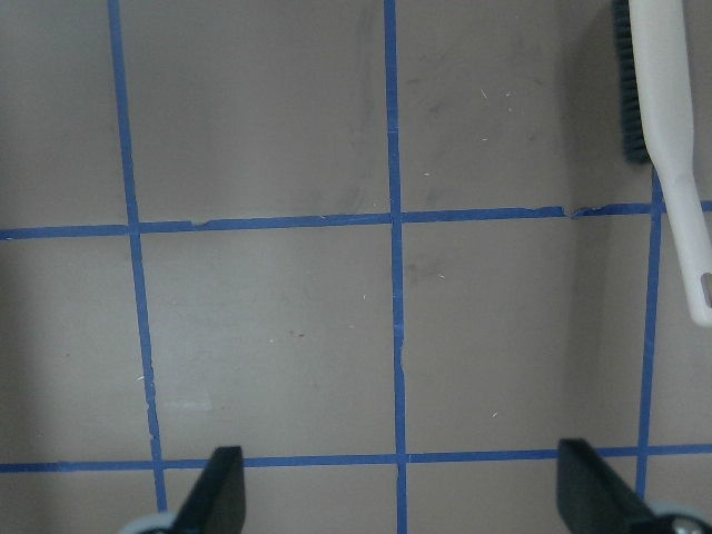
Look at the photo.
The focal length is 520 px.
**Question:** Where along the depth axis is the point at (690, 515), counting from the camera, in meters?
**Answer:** Maybe 0.517 meters.

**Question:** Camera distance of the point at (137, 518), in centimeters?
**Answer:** Maybe 52.9 centimeters.

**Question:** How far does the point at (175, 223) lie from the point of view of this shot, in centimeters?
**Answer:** The point at (175, 223) sits about 47.8 centimeters away.

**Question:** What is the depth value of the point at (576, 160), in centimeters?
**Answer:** Roughly 46.2 centimeters.

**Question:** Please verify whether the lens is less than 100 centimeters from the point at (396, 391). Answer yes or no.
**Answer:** Yes.

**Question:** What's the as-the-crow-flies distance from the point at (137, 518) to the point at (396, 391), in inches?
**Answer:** Around 11.8 inches.

